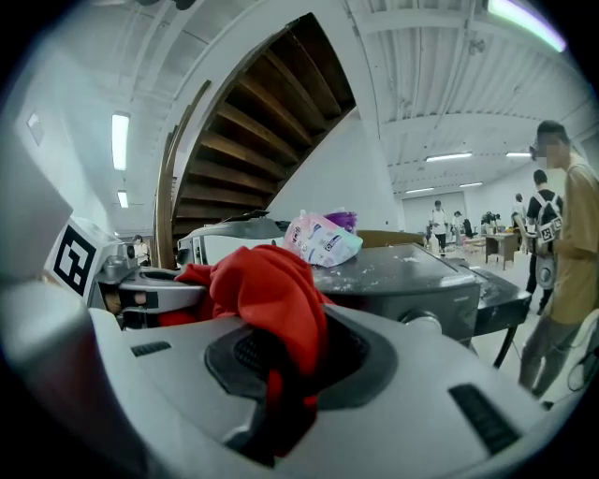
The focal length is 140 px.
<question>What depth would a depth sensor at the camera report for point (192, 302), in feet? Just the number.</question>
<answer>0.4</answer>
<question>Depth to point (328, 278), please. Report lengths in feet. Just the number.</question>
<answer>0.9</answer>
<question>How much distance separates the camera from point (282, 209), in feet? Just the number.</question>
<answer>6.4</answer>
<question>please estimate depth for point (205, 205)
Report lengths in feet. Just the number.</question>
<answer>4.8</answer>
